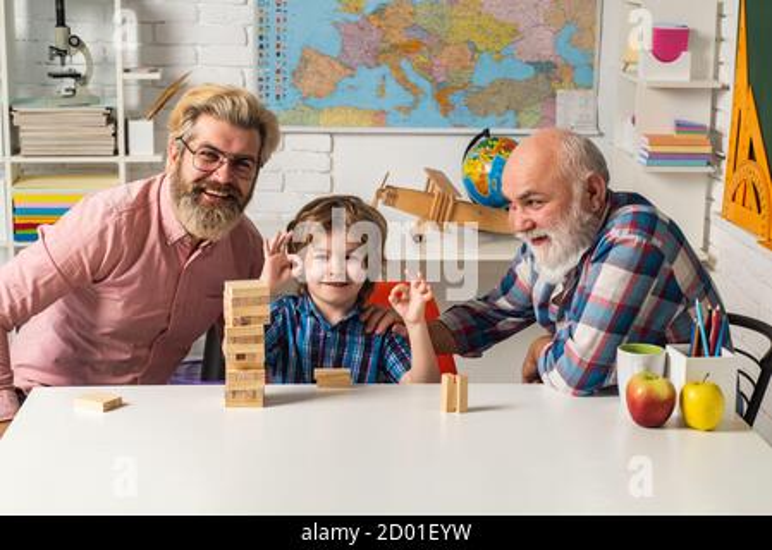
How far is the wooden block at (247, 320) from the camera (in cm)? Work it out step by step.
Endpoints: (224, 322), (269, 320)
Physical size ≈ 8.5 cm
Apparent size = √((269 − 224)² + (322 − 320)²) = 45 px
Focal length ≈ 1320 px
Distance from the camera = focal length × physical size / apparent size = 1320 × 8.5 / 45 = 249.3 cm
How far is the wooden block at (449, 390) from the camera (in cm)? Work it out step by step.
Endpoints: (449, 373), (449, 412)
Physical size ≈ 7.5 cm
Apparent size = 412 − 373 = 39 px
Distance from the camera = focal length × physical size / apparent size = 1320 × 7.5 / 39 = 253.8 cm
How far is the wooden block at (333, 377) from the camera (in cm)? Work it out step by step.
Endpoints: (314, 378), (351, 378)
Physical size ≈ 7.6 cm
Apparent size = 351 − 314 = 37 px
Distance from the camera = focal length × physical size / apparent size = 1320 × 7.6 / 37 = 271.1 cm
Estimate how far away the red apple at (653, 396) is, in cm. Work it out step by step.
Endpoints: (650, 372), (650, 428)
Physical size ≈ 10.2 cm
Apparent size = 428 − 372 = 56 px
Distance from the camera = focal length × physical size / apparent size = 1320 × 10.2 / 56 = 240.4 cm
